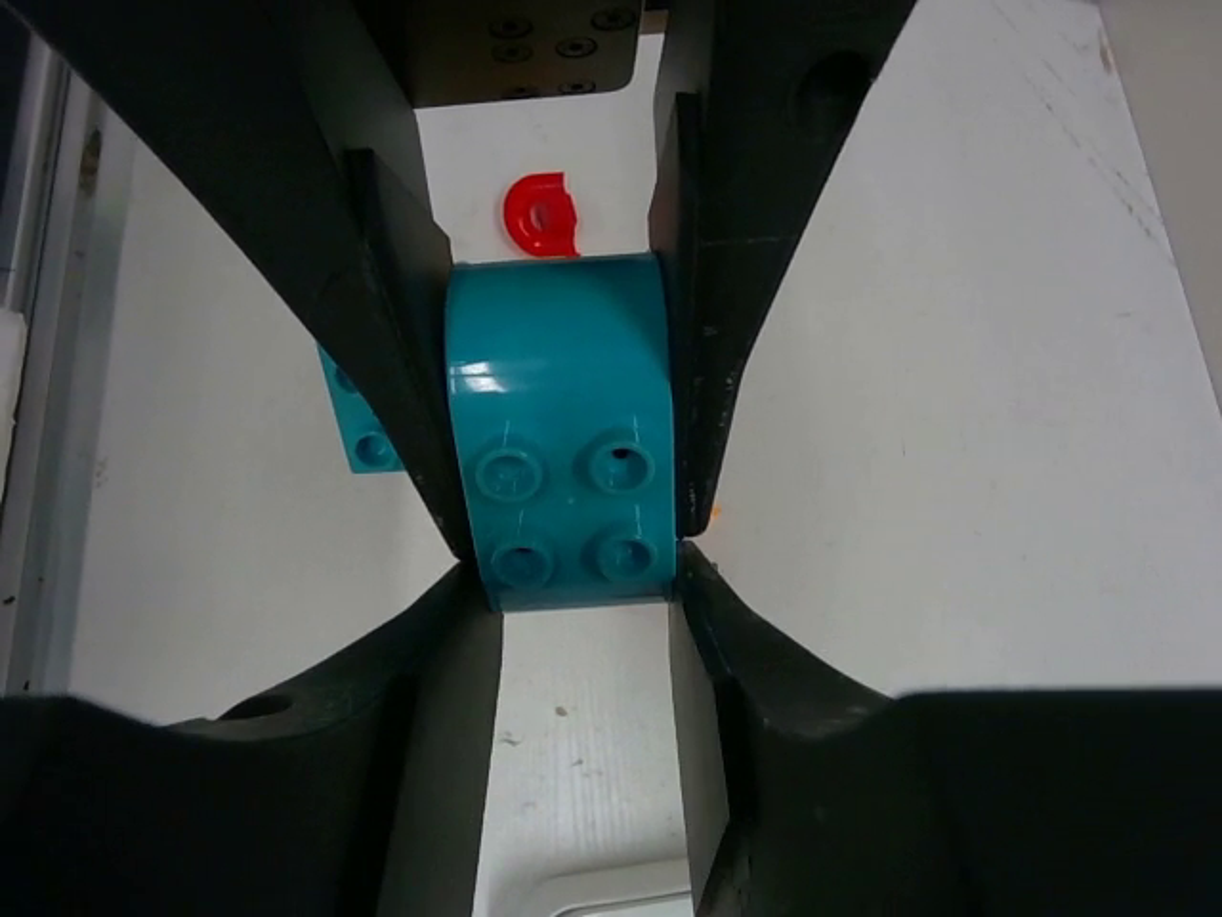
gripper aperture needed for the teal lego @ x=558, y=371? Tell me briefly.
The true width of the teal lego @ x=558, y=371 is 3.2cm.
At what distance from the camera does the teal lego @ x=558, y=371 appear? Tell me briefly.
The range from the camera to the teal lego @ x=558, y=371 is 10.8cm.
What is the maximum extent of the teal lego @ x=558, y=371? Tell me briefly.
The true length of the teal lego @ x=558, y=371, not its pixel size, is 5.6cm.
